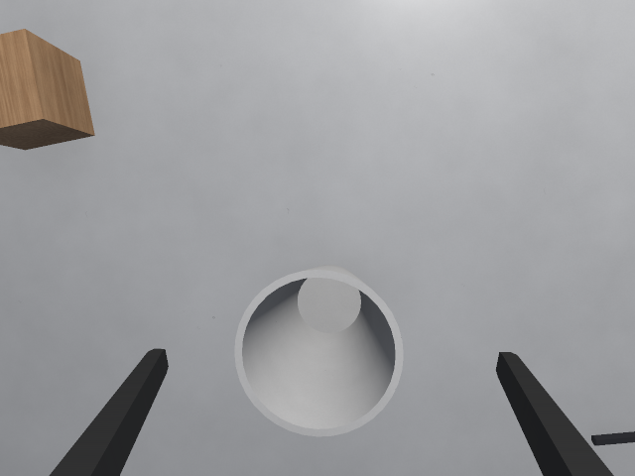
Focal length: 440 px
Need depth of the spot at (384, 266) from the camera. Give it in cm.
27.4 centimeters.
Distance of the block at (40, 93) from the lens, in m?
0.236 meters.
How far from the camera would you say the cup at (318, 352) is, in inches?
9.6 inches.
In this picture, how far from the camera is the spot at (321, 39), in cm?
27.0 centimeters.
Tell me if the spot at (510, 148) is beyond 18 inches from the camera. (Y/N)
N.
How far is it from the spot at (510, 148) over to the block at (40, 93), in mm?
269 millimeters.
